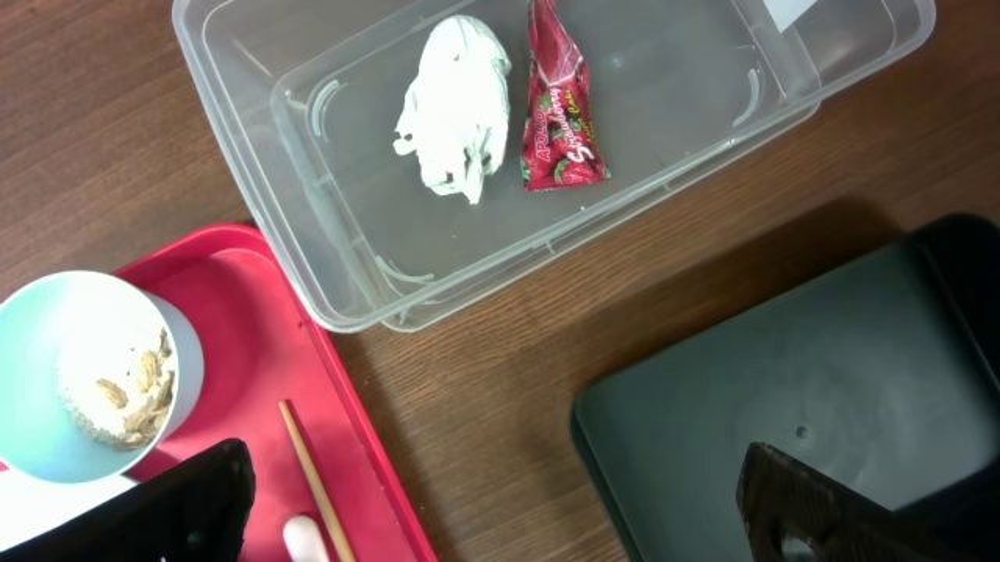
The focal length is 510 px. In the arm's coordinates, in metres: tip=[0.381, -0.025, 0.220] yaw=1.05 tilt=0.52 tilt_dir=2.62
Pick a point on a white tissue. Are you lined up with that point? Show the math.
White tissue: pixel (457, 106)
Going straight down, the gripper lands at: (497, 366)
Offset right in the image: about -0.025 m
Offset up in the image: about 0.155 m
Image right, in the arm's axes = (cos(yaw), sin(yaw)) = (cos(1.05), sin(1.05)) = (0.498, 0.867)
Image up, in the arm's axes = (-sin(yaw), cos(yaw)) = (-0.867, 0.498)
Move = offset right * image right + offset up * image up = -0.025 * (0.498, 0.867) + 0.155 * (-0.867, 0.498) = (-0.147, 0.056) m
Target = tip + move = (0.381, -0.025) + (-0.147, 0.056) = (0.234, 0.031) m
Length of the move = sqrt((-0.147)^2 + 0.056^2) = 0.157 m
Lined up (within 0.02 m)? 0.157 >= 0.02, so no
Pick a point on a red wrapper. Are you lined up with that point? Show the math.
Red wrapper: pixel (560, 156)
Going straight down, the gripper lands at: (497, 366)
Offset right in the image: about 0.038 m
Offset up in the image: about 0.129 m
Image right, in the arm's axes = (cos(yaw), sin(yaw)) = (cos(1.05), sin(1.05)) = (0.498, 0.867)
Image up, in the arm's axes = (-sin(yaw), cos(yaw)) = (-0.867, 0.498)
Move = offset right * image right + offset up * image up = 0.038 * (0.498, 0.867) + 0.129 * (-0.867, 0.498) = (-0.093, 0.097) m
Target = tip + move = (0.381, -0.025) + (-0.093, 0.097) = (0.288, 0.072) m
Length of the move = sqrt((-0.093)^2 + 0.097^2) = 0.134 m
Lined up (within 0.02 m)? 0.134 >= 0.02, so no
